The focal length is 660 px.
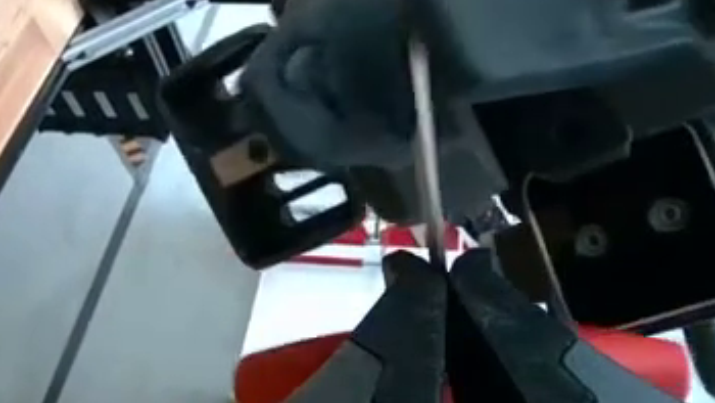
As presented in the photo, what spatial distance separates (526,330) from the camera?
77 mm

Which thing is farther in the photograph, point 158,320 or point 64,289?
point 158,320

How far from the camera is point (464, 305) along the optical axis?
0.085 metres

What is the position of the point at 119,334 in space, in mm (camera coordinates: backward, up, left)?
(-2263, -442, 792)

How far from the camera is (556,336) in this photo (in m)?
0.074

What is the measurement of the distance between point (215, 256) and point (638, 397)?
3081 mm

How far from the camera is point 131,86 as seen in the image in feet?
2.623

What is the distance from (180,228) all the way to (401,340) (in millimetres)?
2693

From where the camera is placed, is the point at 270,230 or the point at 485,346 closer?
the point at 485,346

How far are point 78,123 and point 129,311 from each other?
5.199 feet

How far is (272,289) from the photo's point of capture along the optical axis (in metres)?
3.565

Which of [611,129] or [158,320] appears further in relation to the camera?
[158,320]

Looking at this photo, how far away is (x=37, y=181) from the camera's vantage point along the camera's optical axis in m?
1.787

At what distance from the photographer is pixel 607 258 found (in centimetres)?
16.0

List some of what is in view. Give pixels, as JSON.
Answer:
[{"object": "thin metal shaft", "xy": [421, 105]}]

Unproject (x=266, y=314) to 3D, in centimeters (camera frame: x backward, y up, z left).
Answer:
(-345.7, -57.5, 46.3)

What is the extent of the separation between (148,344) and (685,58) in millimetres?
2551

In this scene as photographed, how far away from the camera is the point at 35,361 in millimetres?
1834
